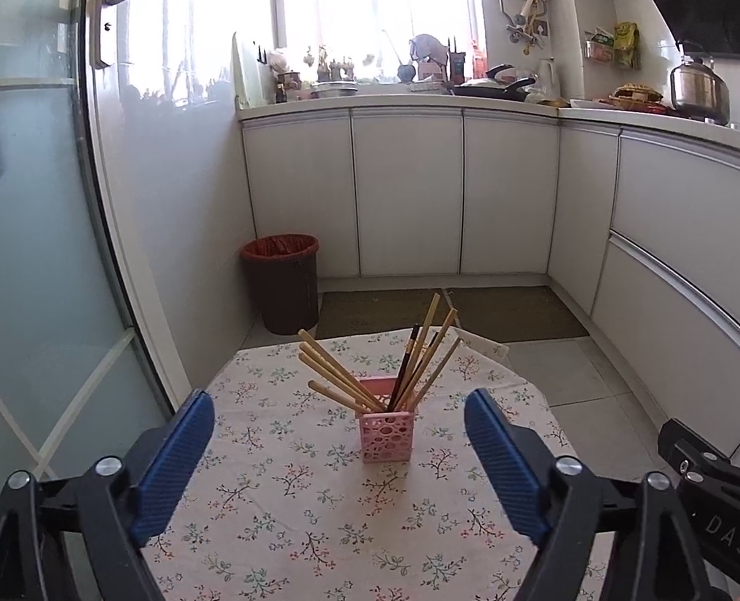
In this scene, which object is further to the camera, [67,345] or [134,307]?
[134,307]

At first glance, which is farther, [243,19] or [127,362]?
[243,19]

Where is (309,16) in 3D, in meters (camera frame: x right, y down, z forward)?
(-0.282, -1.509, 1.415)

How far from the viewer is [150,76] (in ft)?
1.815

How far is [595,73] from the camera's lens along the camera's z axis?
114.9 cm

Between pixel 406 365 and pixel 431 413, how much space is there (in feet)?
0.415

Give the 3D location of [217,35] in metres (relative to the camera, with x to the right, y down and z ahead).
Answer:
(-0.477, -0.873, 0.842)

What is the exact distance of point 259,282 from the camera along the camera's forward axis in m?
1.133

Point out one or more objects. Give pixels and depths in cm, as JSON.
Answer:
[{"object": "desk", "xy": [319, 546], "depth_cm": 34.2}, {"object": "pink holder", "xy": [386, 435], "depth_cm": 43.5}]

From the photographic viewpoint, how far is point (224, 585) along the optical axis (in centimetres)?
27.9

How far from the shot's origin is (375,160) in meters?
1.196

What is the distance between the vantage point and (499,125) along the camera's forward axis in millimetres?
1124

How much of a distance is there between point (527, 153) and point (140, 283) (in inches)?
51.06

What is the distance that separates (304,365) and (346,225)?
0.780 metres

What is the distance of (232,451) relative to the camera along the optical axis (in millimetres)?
470

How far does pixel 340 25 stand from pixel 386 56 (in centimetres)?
31.0

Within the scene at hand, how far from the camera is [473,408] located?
0.110 m

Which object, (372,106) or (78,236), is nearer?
(78,236)
